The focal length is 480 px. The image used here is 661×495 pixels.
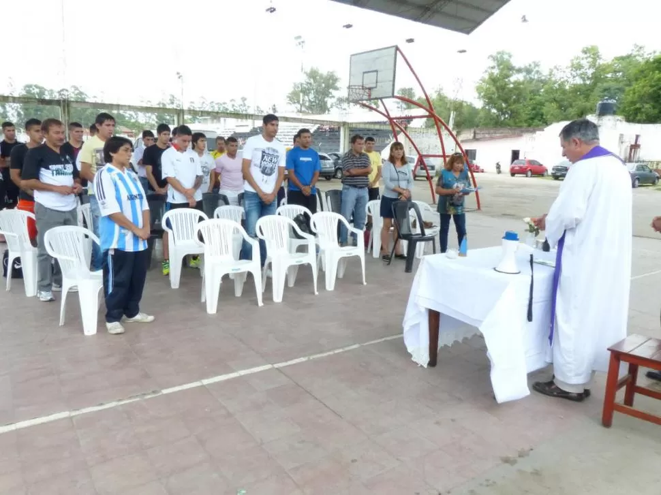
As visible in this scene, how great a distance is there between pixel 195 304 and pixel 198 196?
65.2 inches

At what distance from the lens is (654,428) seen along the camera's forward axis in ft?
8.82

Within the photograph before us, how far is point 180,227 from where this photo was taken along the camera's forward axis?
17.0ft

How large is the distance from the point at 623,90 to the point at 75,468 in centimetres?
5481

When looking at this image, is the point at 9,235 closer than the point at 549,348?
No

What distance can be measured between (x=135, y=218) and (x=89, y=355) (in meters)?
1.05

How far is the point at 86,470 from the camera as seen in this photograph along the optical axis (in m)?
2.19

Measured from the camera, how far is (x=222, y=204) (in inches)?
267

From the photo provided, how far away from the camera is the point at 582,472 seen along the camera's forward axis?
2293mm

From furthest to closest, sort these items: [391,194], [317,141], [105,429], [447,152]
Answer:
1. [447,152]
2. [317,141]
3. [391,194]
4. [105,429]

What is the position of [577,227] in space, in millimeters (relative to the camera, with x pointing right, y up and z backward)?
(1448, 116, -2809)

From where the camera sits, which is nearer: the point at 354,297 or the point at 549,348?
the point at 549,348

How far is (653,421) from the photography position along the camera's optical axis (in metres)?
2.52

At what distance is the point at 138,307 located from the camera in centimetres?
405

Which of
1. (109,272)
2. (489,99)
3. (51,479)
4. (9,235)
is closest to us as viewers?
(51,479)

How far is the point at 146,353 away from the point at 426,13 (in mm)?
8668

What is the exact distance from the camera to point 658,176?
28.6 meters

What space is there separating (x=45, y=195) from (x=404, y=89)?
52.2 m

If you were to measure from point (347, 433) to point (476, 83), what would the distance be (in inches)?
2160

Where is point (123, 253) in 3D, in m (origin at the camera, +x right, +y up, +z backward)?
(-1.59, -0.05, -3.67)

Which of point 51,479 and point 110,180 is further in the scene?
point 110,180

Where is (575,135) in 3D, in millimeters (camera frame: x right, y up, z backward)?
(1444, 659, -2824)

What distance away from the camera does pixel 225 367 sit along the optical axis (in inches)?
129
